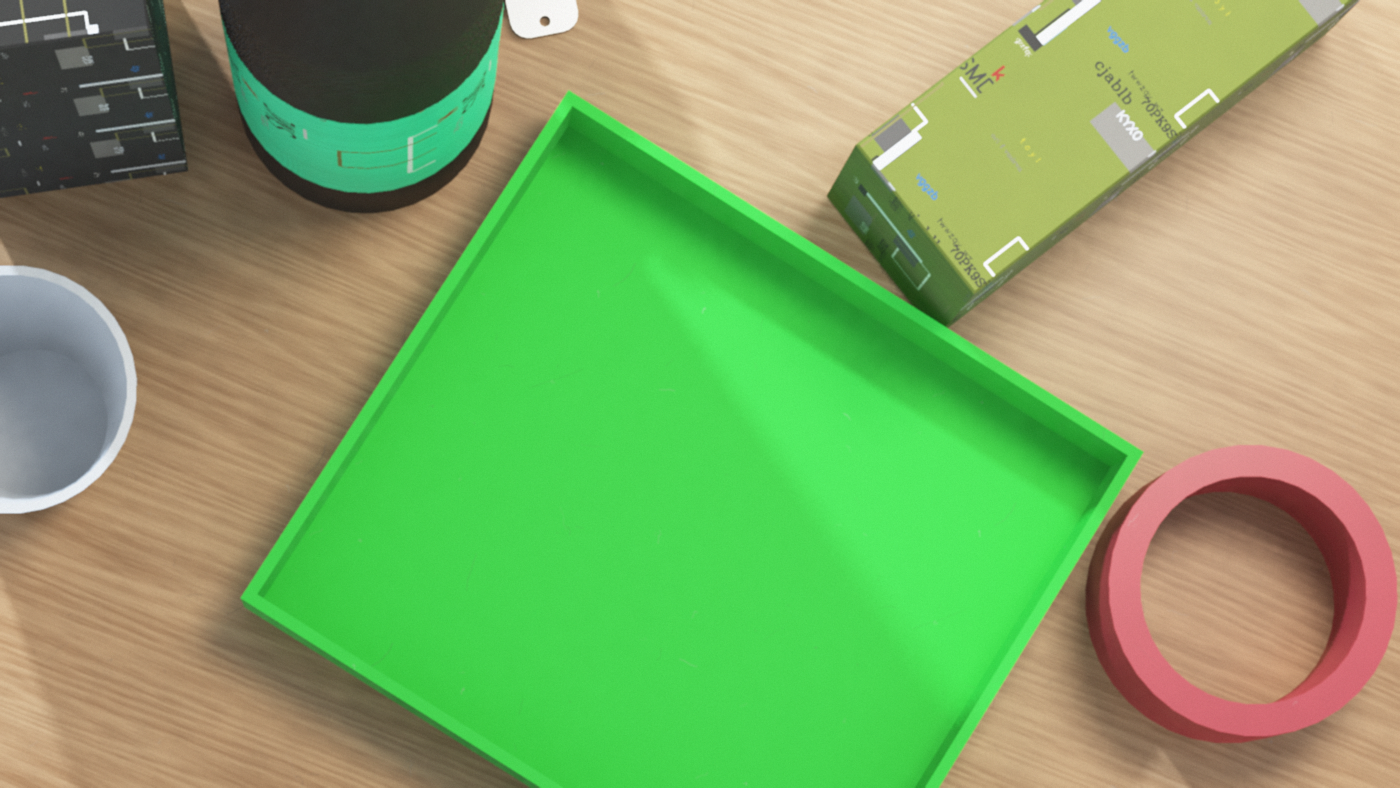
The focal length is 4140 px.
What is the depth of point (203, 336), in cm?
140.7
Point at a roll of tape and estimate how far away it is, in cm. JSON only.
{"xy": [1343, 554], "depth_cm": 139.7}
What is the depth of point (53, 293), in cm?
133.0
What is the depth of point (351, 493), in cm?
140.0
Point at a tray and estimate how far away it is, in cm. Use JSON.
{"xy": [686, 498], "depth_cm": 140.8}
